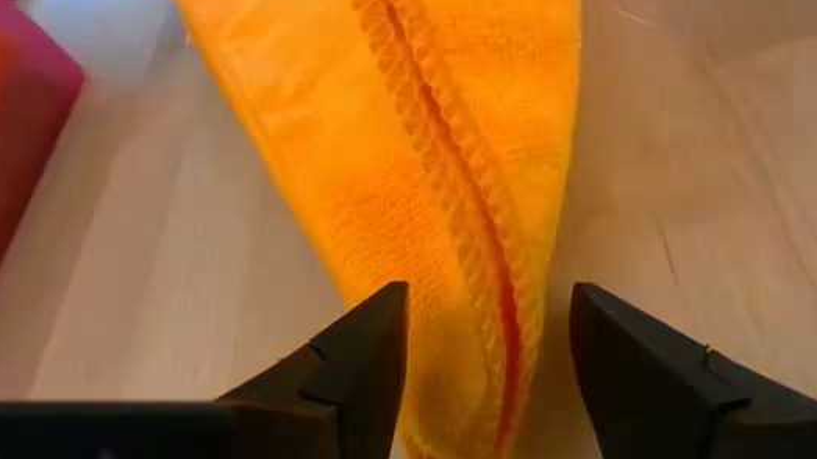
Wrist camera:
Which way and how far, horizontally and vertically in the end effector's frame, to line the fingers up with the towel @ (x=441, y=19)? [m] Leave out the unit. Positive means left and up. +0.012, +0.060
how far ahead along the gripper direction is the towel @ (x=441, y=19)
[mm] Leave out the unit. 53
